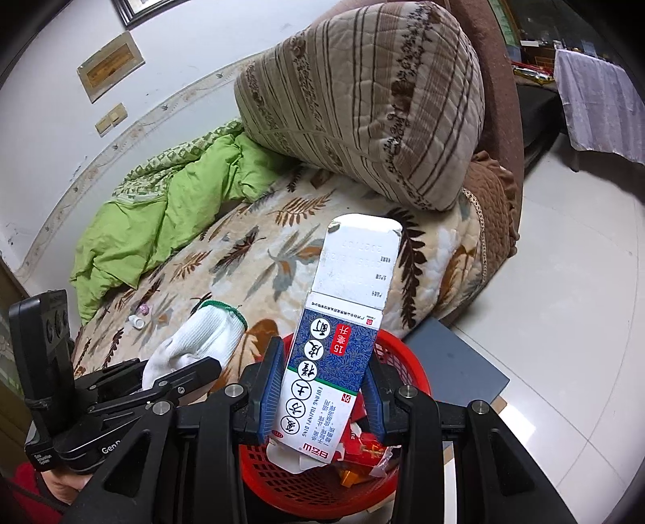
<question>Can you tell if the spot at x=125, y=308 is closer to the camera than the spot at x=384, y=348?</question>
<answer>nope</answer>
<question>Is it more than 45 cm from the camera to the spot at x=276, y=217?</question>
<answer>yep</answer>
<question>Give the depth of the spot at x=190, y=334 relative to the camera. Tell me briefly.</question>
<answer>Depth: 16.9 cm.</answer>
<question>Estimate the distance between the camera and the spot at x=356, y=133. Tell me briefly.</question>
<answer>I'd say 31.7 cm.</answer>
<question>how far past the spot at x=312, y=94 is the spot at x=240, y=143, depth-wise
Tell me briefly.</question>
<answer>The spot at x=240, y=143 is farther by 39.1 cm.</answer>
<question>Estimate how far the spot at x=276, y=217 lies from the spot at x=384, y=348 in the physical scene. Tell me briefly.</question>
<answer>About 44.3 cm.</answer>
